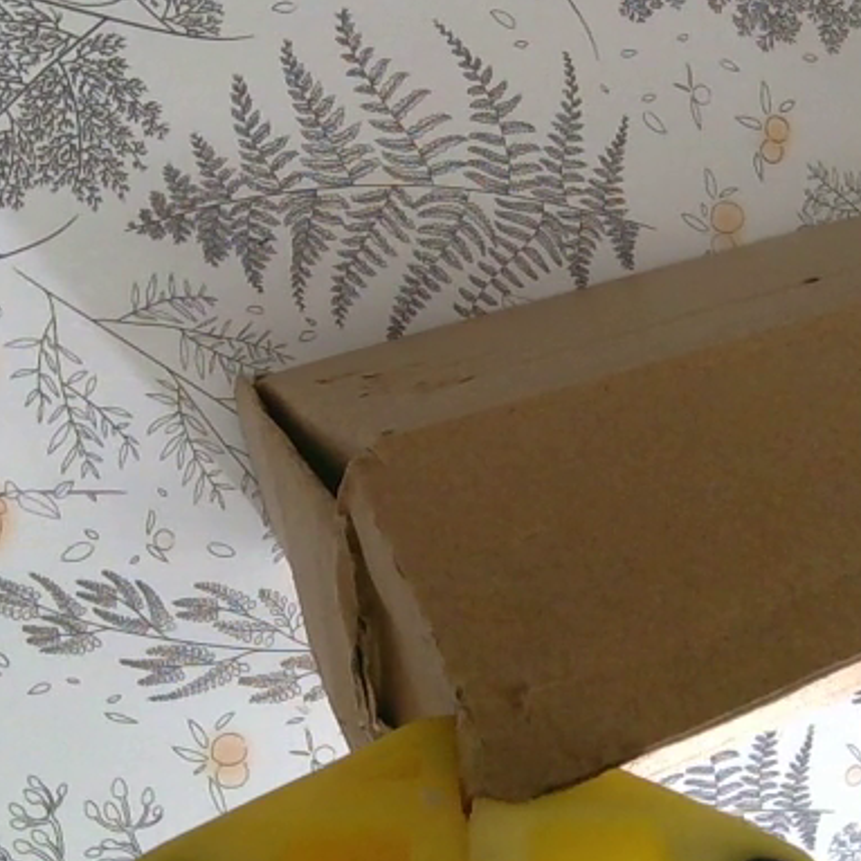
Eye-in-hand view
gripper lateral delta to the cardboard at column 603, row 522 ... Right: 1.7 cm.
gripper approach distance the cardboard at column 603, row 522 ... 2.7 cm.
